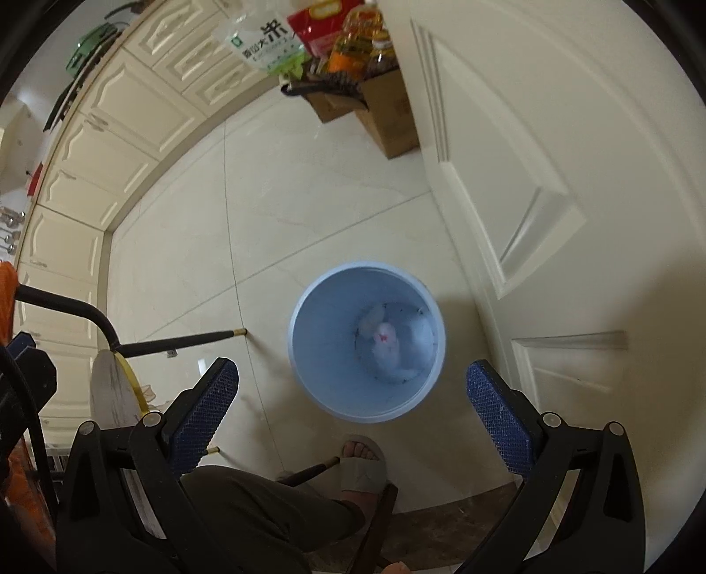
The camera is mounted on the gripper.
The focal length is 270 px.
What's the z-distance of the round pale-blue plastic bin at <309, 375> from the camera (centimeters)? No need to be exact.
42 cm
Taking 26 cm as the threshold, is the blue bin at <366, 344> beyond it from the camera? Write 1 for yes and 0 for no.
1
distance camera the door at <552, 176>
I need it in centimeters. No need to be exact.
12 cm
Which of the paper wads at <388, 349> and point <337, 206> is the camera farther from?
point <337, 206>
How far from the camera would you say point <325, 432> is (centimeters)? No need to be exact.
62 cm
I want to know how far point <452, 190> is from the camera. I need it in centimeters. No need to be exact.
40 cm
